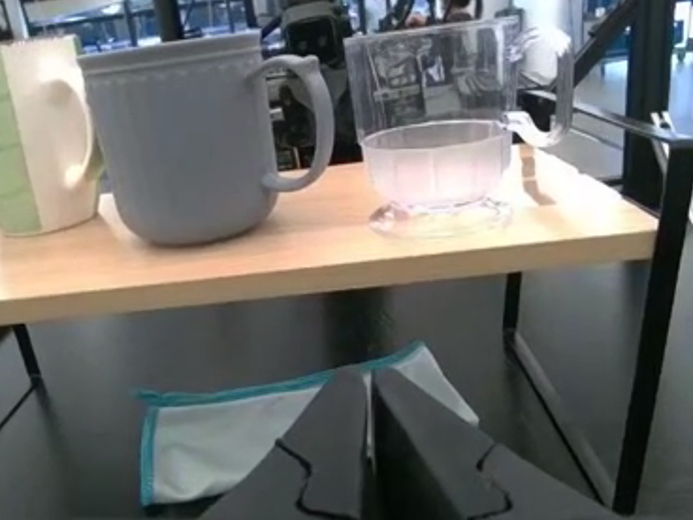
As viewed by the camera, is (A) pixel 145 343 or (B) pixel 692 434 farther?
(A) pixel 145 343

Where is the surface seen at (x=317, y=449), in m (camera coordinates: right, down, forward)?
(-0.004, 0.023, 0.072)

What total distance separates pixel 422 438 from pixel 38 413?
17.44 inches

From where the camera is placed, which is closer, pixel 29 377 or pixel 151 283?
pixel 151 283

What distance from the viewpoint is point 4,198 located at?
0.332m

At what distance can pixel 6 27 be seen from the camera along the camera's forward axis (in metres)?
4.499

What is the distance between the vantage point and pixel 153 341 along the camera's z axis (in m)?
0.529

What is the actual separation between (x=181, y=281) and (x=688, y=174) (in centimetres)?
20.2

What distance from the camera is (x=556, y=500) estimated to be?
0.199 ft

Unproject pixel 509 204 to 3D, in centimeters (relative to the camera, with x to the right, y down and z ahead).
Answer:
(7.6, -2.6, 29.5)

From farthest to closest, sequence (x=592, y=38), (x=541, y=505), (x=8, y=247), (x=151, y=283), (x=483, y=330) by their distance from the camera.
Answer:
(x=592, y=38)
(x=483, y=330)
(x=8, y=247)
(x=151, y=283)
(x=541, y=505)

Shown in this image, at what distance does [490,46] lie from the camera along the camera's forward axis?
0.246m

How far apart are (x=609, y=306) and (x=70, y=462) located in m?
0.415

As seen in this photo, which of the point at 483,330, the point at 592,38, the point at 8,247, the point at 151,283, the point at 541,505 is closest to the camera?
the point at 541,505

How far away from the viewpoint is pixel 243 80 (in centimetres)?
27.2

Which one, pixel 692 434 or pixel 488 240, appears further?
pixel 692 434

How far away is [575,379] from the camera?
0.405 metres

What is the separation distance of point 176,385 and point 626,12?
2.008 ft

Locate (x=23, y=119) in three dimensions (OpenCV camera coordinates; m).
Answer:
(-0.172, -0.075, 0.317)

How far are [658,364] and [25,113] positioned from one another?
329 millimetres

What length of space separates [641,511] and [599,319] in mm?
204

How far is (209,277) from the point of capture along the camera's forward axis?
0.830ft

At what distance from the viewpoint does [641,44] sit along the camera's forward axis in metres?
0.699
